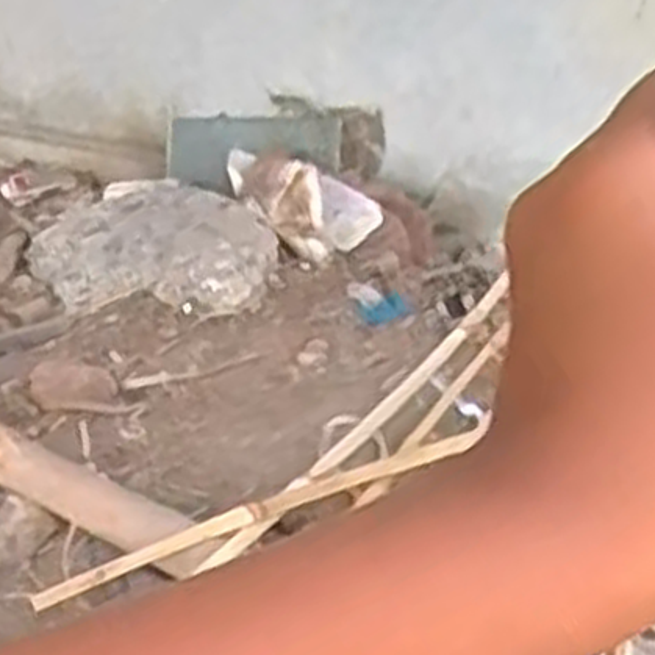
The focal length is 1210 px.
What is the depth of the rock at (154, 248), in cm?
141.1
